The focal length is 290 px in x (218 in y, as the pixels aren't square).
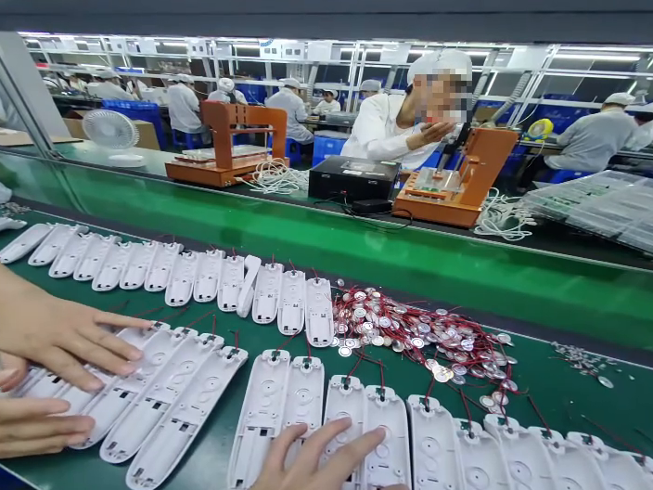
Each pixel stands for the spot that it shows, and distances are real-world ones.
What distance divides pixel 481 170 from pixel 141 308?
0.745 meters

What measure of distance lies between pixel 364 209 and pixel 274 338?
0.504 metres

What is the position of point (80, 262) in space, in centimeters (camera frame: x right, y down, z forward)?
(-39.0, 3.8, 44.1)

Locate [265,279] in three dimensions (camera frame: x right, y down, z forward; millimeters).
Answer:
(-95, 70, 435)

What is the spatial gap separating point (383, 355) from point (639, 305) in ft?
2.344

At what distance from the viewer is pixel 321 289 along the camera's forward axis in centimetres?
42.2

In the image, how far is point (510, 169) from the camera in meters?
3.872

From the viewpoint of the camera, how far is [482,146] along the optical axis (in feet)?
2.104

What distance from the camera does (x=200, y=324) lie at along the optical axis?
354 mm

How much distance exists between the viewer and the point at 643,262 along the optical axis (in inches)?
25.62

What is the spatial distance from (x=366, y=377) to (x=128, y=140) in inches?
45.89

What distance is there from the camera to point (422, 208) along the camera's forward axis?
72.2 cm

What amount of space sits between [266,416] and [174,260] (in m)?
0.331

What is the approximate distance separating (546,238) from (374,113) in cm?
82.5

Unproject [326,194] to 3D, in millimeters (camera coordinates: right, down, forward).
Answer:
(-1, -196, 857)

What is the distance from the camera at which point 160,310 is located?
0.376 metres

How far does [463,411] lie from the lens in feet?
0.909

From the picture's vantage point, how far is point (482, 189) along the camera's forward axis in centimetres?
67.8
